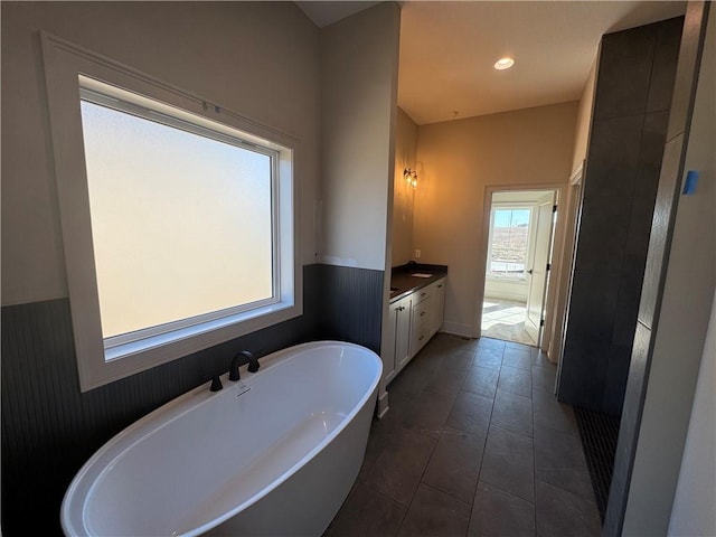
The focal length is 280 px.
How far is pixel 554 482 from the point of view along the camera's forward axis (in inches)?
65.1

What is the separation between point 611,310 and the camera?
2.23m

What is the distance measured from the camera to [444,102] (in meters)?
3.22

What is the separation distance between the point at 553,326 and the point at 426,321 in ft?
4.79

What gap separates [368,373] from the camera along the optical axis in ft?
6.39

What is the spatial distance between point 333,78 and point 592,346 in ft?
9.99

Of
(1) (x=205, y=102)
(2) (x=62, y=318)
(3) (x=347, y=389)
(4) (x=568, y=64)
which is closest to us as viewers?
(2) (x=62, y=318)

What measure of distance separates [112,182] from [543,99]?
3.97 m

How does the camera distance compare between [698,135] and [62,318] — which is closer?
[698,135]

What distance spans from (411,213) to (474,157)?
42.5 inches

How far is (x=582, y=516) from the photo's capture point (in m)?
1.46

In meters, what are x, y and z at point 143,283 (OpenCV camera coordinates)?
(-1.10, 0.08, 1.42)

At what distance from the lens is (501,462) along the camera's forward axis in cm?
179

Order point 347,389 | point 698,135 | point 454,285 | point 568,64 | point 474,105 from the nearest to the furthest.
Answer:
point 698,135 → point 347,389 → point 568,64 → point 474,105 → point 454,285

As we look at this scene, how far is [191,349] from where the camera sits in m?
1.51

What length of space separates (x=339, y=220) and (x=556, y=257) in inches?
107

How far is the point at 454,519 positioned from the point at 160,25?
280cm

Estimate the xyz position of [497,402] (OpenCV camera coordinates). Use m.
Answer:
(1.23, 1.18, 2.43)

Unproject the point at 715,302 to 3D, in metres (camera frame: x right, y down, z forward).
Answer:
(1.02, 0.10, 0.79)

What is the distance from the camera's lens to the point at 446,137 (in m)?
3.76

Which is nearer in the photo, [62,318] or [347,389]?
[62,318]

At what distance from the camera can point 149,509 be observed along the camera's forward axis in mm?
1175

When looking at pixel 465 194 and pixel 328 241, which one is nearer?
pixel 328 241
